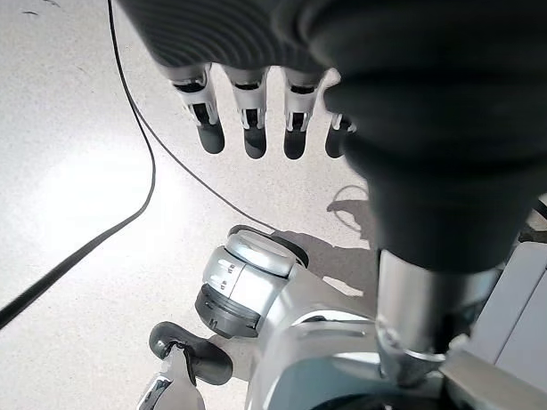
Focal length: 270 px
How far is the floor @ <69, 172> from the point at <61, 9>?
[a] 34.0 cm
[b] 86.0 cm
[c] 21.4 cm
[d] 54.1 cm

[a] 34.0 cm

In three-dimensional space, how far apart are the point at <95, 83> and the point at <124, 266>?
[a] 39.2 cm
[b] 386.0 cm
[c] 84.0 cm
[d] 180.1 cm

[a] 39.2 cm

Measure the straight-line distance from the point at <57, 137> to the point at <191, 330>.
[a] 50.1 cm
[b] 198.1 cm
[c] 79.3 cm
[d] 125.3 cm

[a] 50.1 cm

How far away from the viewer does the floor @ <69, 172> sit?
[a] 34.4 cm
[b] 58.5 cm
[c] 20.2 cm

[b] 58.5 cm

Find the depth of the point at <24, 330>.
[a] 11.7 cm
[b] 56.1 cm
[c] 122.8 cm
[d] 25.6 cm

[b] 56.1 cm

